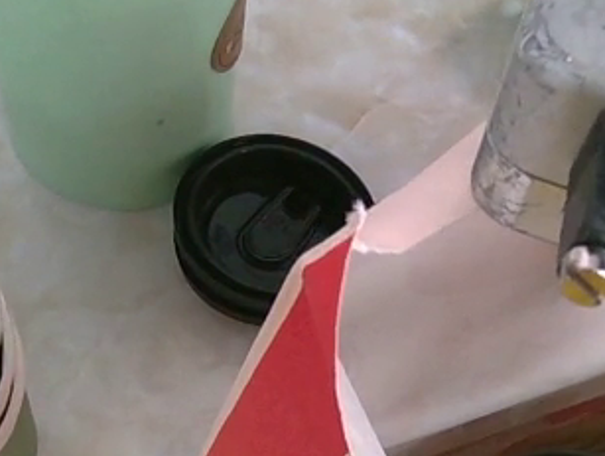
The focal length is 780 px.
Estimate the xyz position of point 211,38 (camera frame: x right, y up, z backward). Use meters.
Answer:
(-0.033, 0.072, -0.309)

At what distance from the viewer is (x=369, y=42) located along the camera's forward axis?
17.81 inches

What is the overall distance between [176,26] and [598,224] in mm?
239

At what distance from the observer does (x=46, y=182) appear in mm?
373

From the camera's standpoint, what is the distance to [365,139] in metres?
0.42

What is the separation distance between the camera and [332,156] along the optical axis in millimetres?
368

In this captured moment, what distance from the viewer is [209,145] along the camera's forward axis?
0.37 metres

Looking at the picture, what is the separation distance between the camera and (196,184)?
346 millimetres

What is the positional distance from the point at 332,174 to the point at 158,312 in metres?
0.10

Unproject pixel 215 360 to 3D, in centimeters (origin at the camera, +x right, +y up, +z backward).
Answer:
(-3.7, -5.9, -34.5)

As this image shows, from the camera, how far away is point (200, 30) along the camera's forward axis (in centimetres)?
30.0

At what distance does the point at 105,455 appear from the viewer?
31.9cm

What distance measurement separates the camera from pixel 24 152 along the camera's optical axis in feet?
1.20

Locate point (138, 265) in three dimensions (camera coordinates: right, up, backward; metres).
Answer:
(-0.073, -0.018, -0.364)
